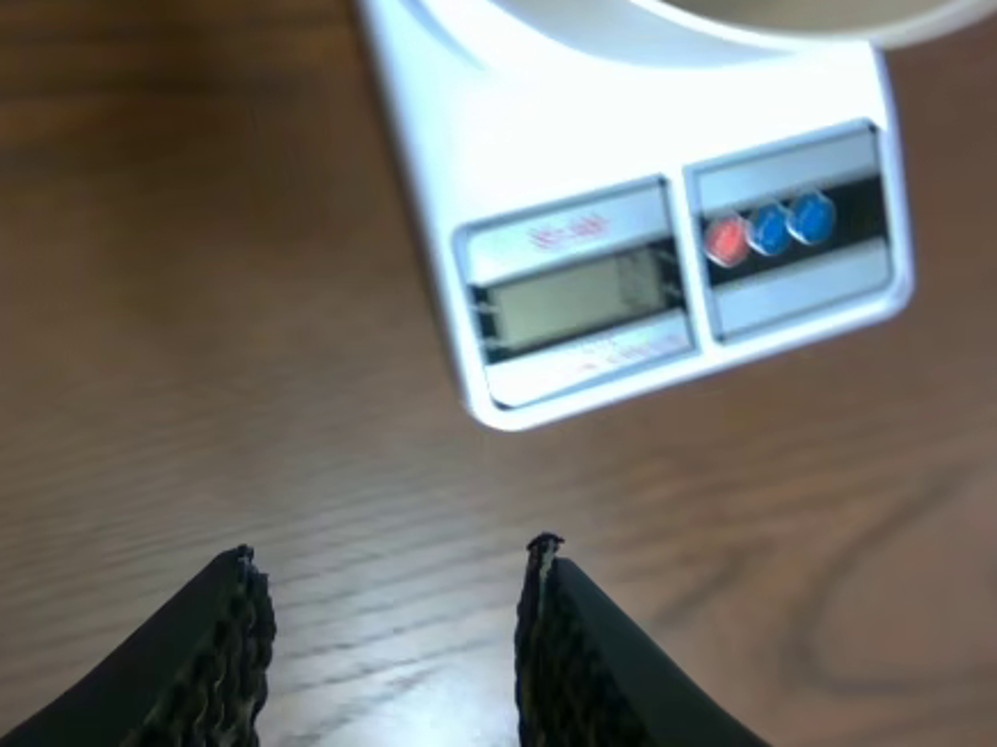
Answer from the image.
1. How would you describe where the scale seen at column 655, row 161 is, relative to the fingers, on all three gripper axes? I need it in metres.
0.075 m to the right, 0.023 m up and 0.147 m forward.
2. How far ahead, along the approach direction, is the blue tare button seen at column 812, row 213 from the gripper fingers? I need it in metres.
The blue tare button seen at column 812, row 213 is 0.152 m ahead.
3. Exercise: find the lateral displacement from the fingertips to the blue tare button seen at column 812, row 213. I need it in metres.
About 0.128 m to the right.
